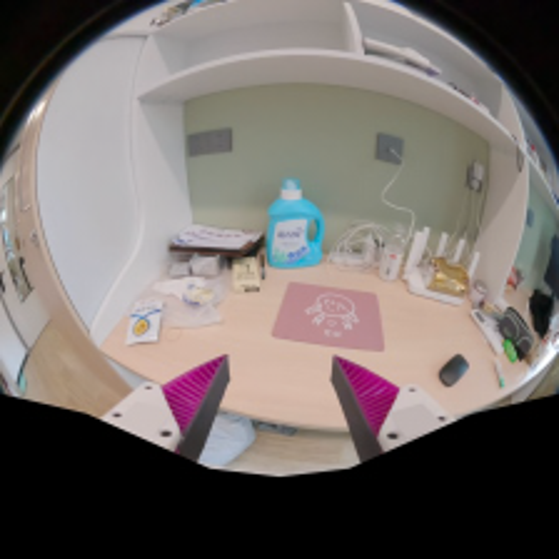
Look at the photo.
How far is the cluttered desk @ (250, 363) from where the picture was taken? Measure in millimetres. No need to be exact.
About 418 millimeters.

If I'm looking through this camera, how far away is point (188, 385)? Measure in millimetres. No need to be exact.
About 107 millimeters.

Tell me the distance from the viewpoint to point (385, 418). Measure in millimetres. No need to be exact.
About 75 millimeters.

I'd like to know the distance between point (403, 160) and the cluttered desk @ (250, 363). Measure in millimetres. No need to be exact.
About 725 millimeters.

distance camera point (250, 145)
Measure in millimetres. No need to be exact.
About 620 millimeters.

